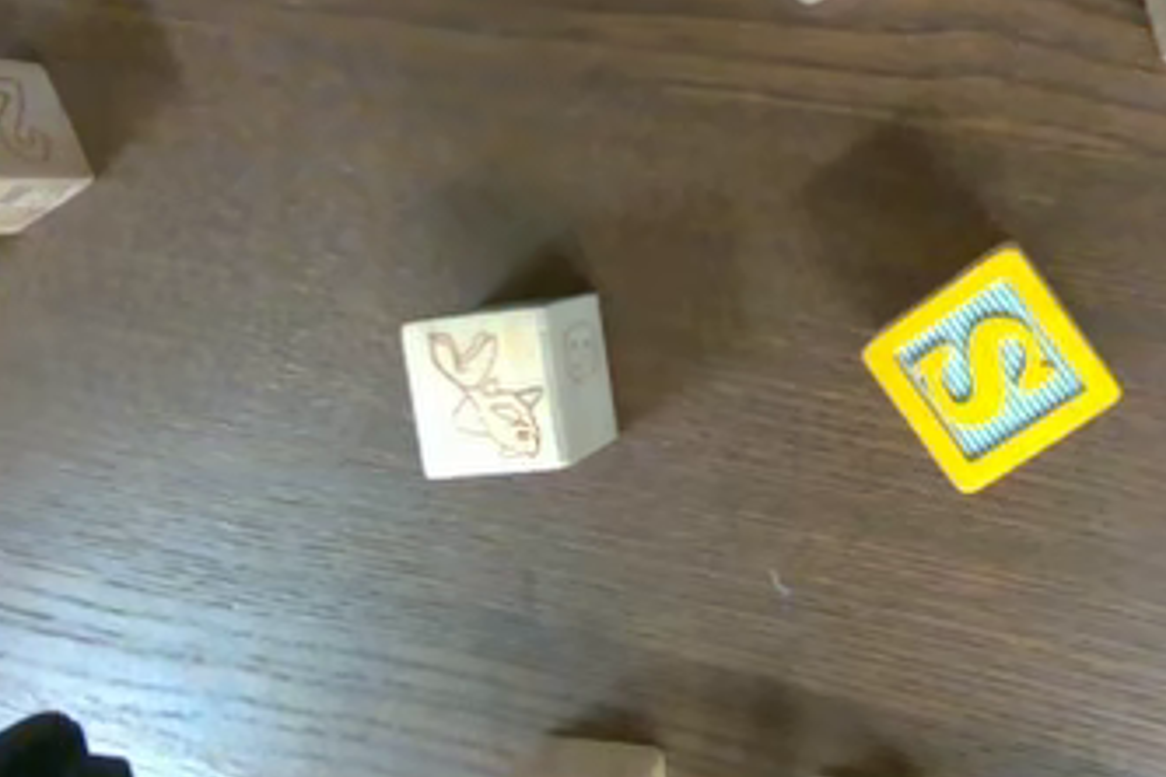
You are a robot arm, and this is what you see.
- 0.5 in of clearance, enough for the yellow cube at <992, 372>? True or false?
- False
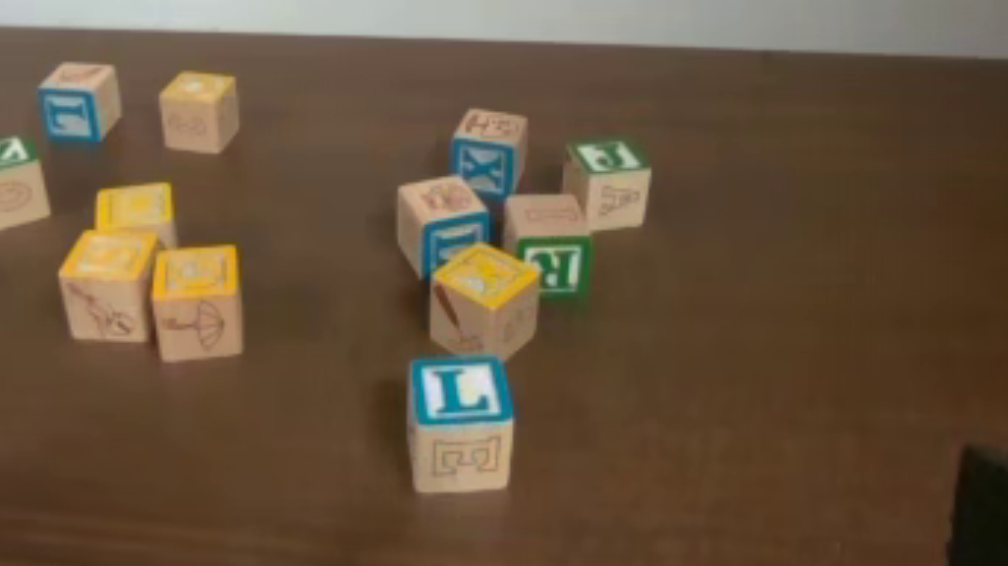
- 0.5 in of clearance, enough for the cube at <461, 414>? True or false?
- False
